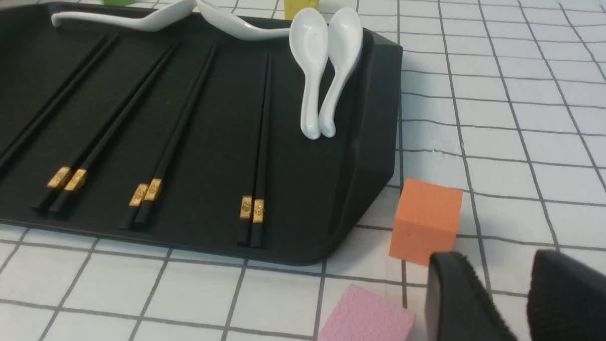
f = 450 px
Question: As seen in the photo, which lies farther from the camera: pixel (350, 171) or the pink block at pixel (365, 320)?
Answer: pixel (350, 171)

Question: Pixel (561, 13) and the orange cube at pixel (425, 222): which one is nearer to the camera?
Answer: orange cube at pixel (425, 222)

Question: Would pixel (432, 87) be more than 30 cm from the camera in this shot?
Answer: yes

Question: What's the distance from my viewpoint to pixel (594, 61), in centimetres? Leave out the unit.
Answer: 45.9

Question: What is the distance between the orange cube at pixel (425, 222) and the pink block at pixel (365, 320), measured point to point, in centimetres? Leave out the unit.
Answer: 6.9

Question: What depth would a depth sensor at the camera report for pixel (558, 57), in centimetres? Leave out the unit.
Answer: 46.8

